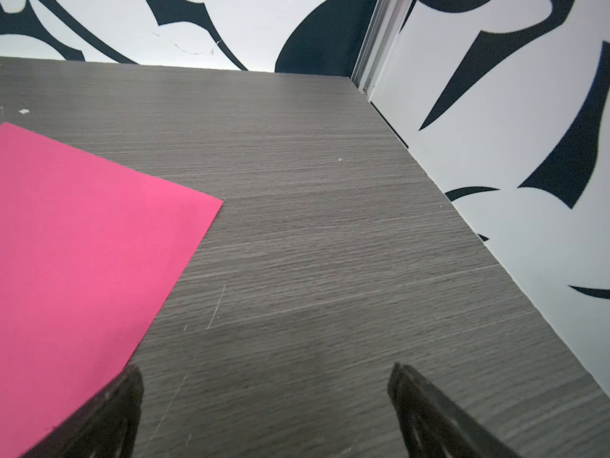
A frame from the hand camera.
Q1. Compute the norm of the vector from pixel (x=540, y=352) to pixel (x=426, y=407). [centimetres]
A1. 17.3 centimetres.

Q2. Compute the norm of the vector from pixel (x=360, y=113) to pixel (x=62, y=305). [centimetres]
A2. 36.8 centimetres.

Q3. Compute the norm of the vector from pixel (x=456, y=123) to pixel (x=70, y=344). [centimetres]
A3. 43.7 centimetres.

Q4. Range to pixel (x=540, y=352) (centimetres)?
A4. 19.7 centimetres.

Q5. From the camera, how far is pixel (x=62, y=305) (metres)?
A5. 0.132 metres.

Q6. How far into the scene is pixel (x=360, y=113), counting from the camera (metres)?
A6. 0.365 metres.

